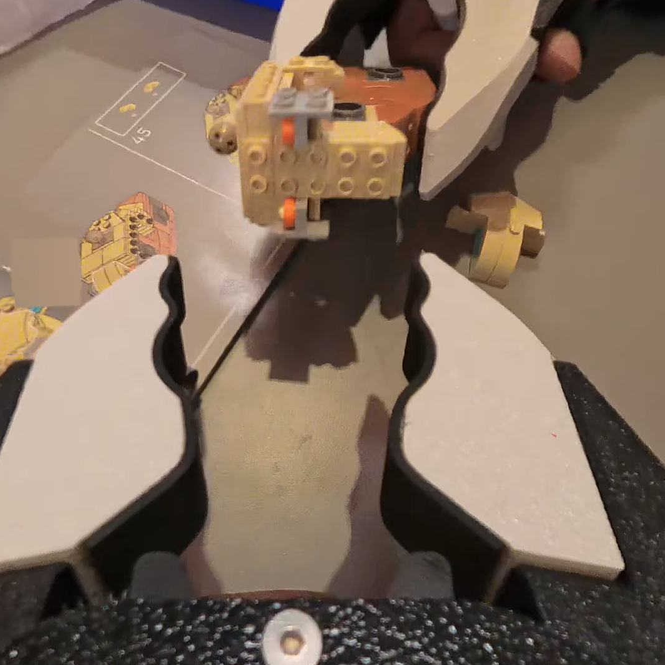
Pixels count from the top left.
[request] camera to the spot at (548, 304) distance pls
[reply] 23 centimetres
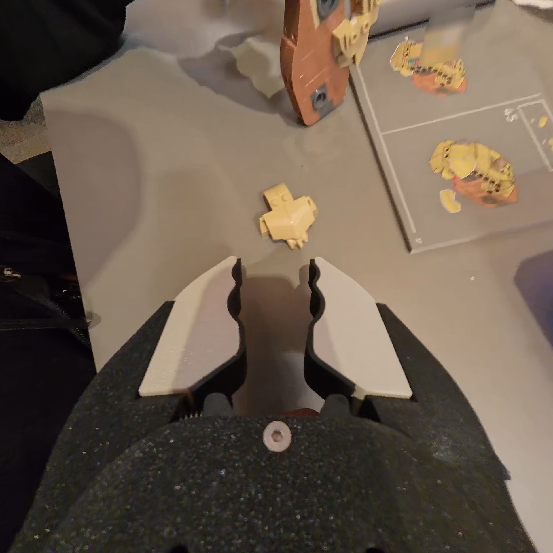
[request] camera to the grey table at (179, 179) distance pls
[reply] 19 centimetres
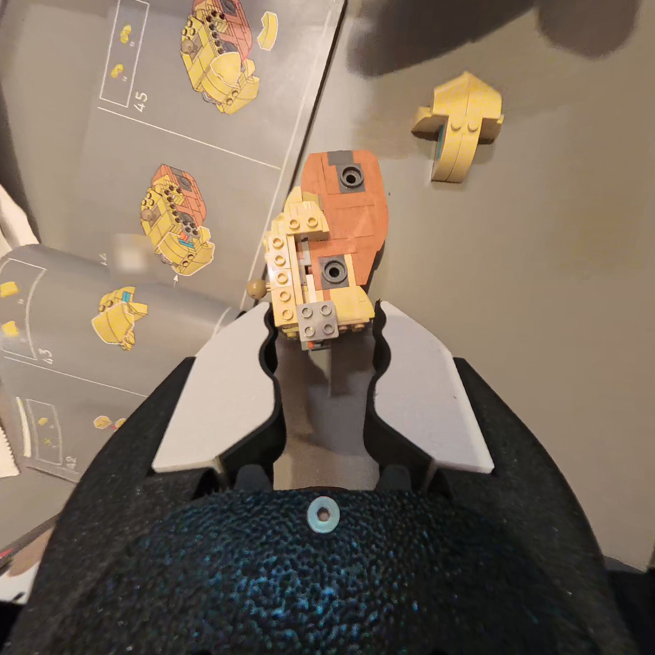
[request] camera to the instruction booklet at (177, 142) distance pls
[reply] 16 centimetres
